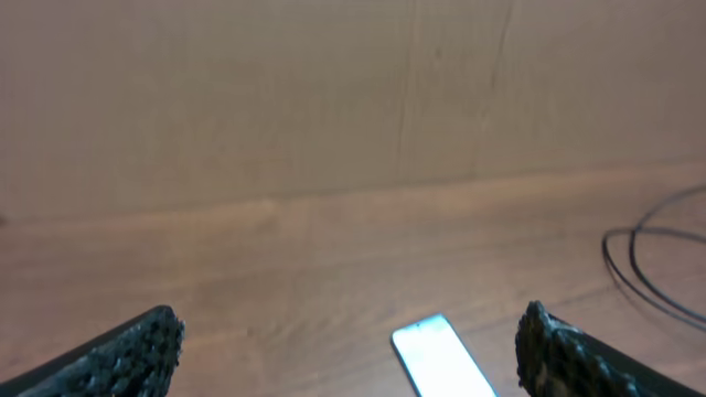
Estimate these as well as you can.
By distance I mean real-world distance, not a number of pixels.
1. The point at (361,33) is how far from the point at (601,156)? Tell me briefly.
That's roughly 533 millimeters.
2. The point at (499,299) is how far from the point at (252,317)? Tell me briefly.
That's roughly 324 millimeters.
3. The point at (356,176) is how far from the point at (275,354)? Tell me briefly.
That's roughly 329 millimeters.
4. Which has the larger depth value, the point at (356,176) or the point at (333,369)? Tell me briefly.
The farther one is the point at (356,176).
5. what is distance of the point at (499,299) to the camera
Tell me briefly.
The depth is 474 millimeters.
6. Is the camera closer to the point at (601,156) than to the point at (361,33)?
No
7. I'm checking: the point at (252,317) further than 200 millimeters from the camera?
Yes
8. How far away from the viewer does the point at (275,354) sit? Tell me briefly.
Close to 419 millimeters.
